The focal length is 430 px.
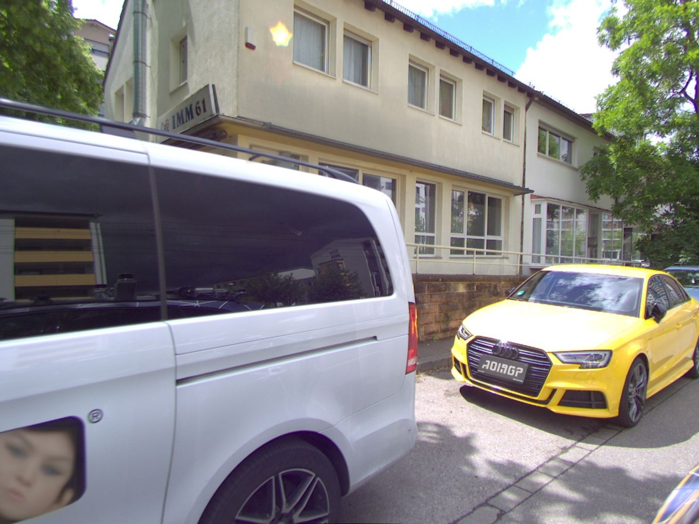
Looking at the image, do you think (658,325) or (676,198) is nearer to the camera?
(658,325)

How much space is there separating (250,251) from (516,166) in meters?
14.5

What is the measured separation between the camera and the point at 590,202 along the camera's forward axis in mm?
19266

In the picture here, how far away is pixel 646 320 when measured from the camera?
4.28 m

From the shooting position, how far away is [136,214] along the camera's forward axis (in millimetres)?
1490

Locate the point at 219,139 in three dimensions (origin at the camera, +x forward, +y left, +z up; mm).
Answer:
(1844, 554, 502)

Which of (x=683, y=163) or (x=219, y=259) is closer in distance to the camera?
(x=219, y=259)

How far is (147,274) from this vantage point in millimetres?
1477

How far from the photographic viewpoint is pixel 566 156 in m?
18.7

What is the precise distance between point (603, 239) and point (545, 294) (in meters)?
15.8

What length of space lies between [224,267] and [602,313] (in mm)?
4013

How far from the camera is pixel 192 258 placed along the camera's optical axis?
5.24 ft

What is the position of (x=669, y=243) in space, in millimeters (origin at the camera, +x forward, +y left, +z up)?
(15592, -11612, 636)

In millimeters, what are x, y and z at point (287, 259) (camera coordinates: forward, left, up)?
(1864, 268, 10)

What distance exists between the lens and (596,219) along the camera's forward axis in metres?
20.1

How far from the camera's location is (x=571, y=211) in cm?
1787

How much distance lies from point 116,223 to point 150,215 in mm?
139

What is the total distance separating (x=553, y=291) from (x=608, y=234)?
18126 millimetres

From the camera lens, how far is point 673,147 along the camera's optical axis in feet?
49.4

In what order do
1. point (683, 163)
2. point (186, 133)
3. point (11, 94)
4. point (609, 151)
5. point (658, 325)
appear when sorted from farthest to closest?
point (609, 151) > point (683, 163) > point (658, 325) > point (186, 133) > point (11, 94)

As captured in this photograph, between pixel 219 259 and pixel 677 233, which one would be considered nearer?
pixel 219 259

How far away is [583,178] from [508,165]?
6.58 meters

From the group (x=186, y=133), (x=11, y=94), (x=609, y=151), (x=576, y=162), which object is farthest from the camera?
(x=576, y=162)
